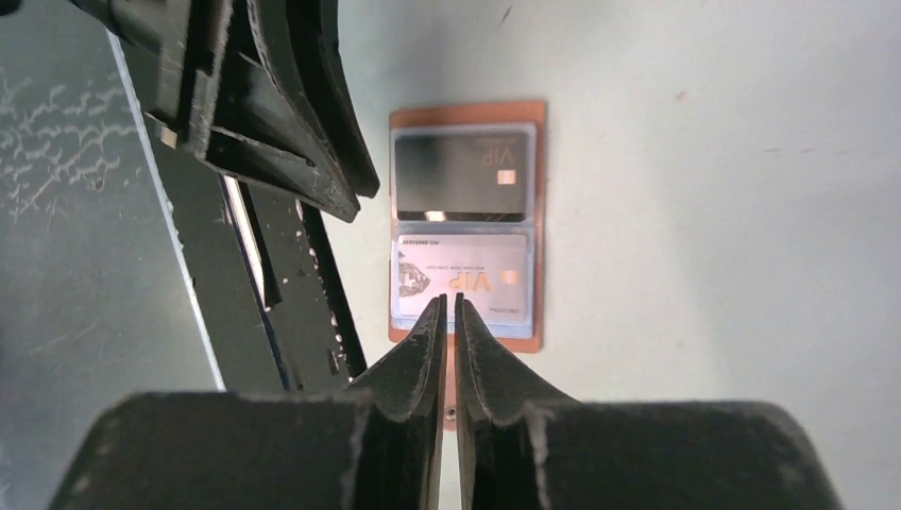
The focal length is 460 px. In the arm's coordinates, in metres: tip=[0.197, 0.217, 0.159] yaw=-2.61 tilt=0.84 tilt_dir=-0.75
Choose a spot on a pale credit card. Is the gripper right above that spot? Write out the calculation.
Pale credit card: pixel (471, 265)
Where the gripper would land: (522, 261)
Error right in the picture ≈ -0.033 m
Error up in the picture ≈ -0.004 m
Picture right, in the arm's axes = (cos(yaw), sin(yaw)) = (cos(-2.61), sin(-2.61)) = (-0.862, -0.507)
Picture up, in the arm's axes = (-sin(yaw), cos(yaw)) = (0.507, -0.862)
Move = error right × picture right + error up × picture up = -0.033 × (-0.862, -0.507) + (-0.004) × (0.507, -0.862) = (0.026, 0.020) m
Goal = tip + move = (0.197, 0.217) + (0.026, 0.020) = (0.223, 0.237) m
Distance to move = √(0.026² + 0.020²) = 0.033 m
Lined up (within 0.02 m)? 0.033 ≥ 0.02, so no
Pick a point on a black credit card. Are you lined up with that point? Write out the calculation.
Black credit card: pixel (461, 170)
Where the gripper would land: (522, 261)
Error right in the picture ≈ -0.040 m
Error up in the picture ≈ 0.057 m
Picture right, in the arm's axes = (cos(yaw), sin(yaw)) = (cos(-2.61), sin(-2.61)) = (-0.862, -0.507)
Picture up, in the arm's axes = (-sin(yaw), cos(yaw)) = (0.507, -0.862)
Move = error right × picture right + error up × picture up = -0.040 × (-0.862, -0.507) + 0.057 × (0.507, -0.862) = (0.063, -0.029) m
Goal = tip + move = (0.197, 0.217) + (0.063, -0.029) = (0.260, 0.188) m
Distance to move = √(0.063² + (-0.029)²) = 0.069 m
Lined up (within 0.02 m)? 0.069 ≥ 0.02, so no
